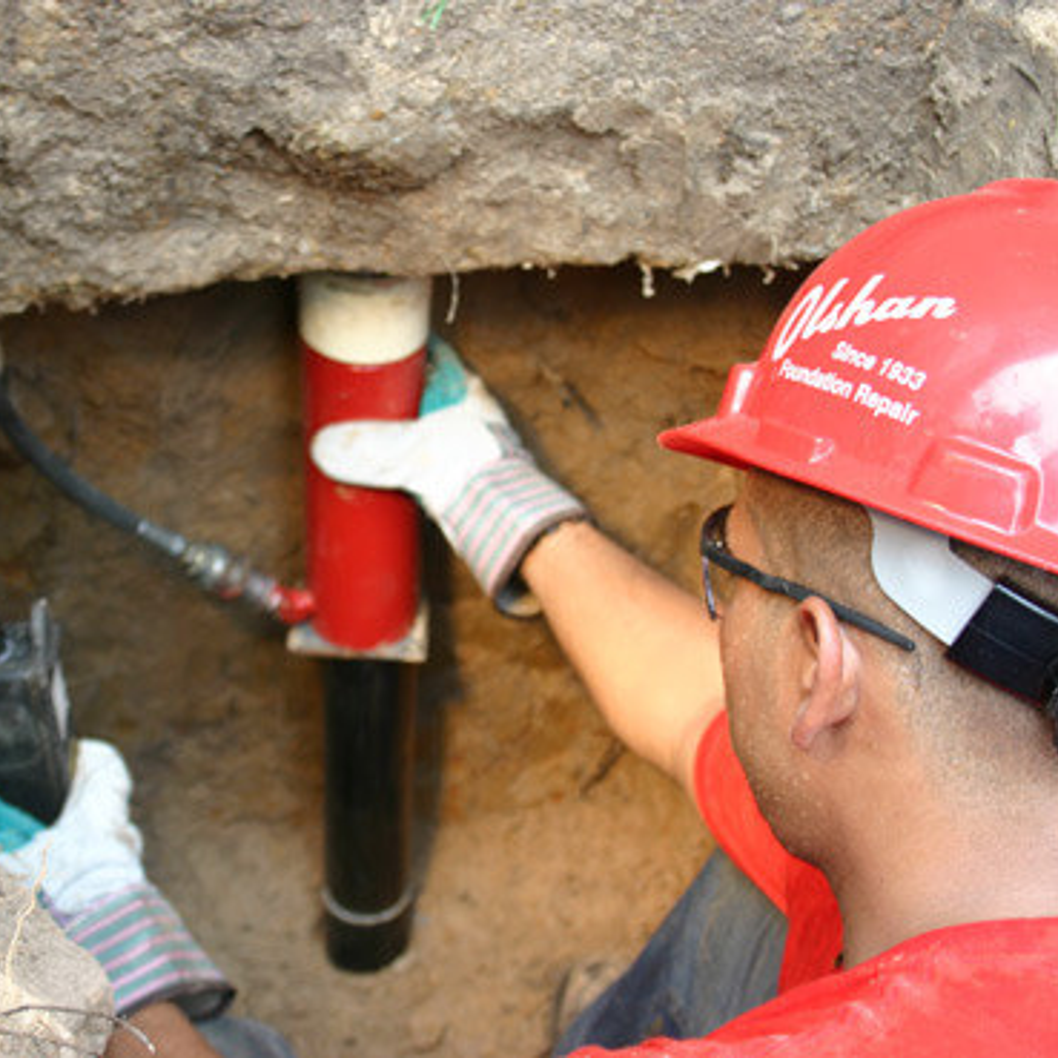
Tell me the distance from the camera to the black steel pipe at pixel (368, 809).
About 2.0 m from the camera.
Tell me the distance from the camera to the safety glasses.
About 1.2 m from the camera.
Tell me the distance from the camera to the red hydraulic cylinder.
About 1.7 m from the camera.
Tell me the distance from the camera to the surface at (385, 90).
About 1.5 m from the camera.
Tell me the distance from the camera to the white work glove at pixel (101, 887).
About 1.5 m from the camera.
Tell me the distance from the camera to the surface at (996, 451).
About 1.1 m from the camera.
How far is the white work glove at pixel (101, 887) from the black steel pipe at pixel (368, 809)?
0.5 m or so.
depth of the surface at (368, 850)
About 2.0 m.
